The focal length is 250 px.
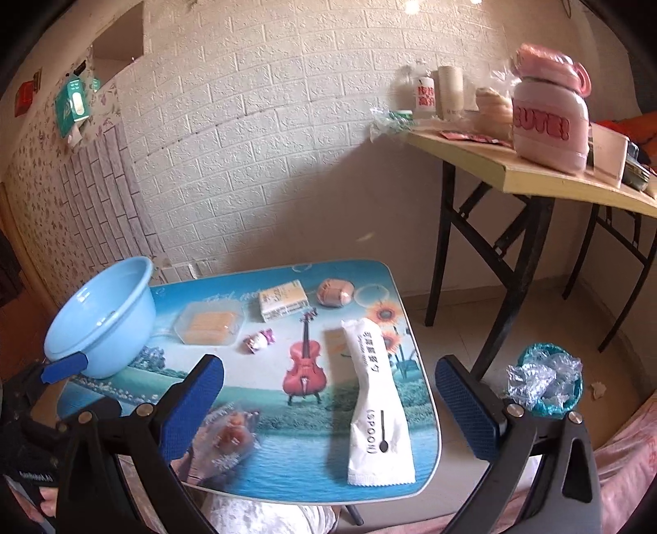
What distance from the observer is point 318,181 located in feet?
2.42

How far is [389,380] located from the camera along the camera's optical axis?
216 mm

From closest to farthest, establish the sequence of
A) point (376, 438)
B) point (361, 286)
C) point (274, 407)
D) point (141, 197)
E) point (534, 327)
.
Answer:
point (376, 438), point (274, 407), point (361, 286), point (141, 197), point (534, 327)

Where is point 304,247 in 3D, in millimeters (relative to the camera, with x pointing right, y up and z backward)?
(-87, 122, -882)

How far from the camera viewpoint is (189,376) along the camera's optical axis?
3.38 inches

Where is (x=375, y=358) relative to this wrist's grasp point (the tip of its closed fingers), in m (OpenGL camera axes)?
(0.044, -0.037, -0.103)

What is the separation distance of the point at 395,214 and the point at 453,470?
0.85 m

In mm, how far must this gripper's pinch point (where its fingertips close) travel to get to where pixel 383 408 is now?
105

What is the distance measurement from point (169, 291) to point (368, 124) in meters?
0.68

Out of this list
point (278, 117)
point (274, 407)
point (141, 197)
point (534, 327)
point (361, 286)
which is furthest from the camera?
point (534, 327)

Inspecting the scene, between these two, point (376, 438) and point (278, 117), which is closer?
point (376, 438)

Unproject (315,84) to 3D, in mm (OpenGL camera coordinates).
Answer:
(-39, 562, -552)

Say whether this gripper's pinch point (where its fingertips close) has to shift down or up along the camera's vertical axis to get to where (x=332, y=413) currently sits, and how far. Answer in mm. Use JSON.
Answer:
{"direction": "down", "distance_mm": 86}

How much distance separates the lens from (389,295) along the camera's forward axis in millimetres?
341

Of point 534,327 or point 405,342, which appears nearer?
point 405,342

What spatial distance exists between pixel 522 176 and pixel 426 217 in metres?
0.67

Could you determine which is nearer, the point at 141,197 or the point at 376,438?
the point at 376,438

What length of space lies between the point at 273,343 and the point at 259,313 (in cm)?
6.7

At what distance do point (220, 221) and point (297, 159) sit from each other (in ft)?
1.14

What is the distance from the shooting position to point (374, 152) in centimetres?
67.8

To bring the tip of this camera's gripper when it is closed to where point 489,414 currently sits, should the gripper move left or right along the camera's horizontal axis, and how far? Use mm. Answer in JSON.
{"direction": "right", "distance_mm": 51}

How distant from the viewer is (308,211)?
2.621ft

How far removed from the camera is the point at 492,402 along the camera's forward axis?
6.6 centimetres

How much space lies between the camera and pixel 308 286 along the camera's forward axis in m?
0.38

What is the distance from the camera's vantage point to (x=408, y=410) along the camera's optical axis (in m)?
0.20

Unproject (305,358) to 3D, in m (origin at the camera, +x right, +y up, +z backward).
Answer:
(-0.027, -0.085, -0.271)

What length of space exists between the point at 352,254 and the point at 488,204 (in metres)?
0.55
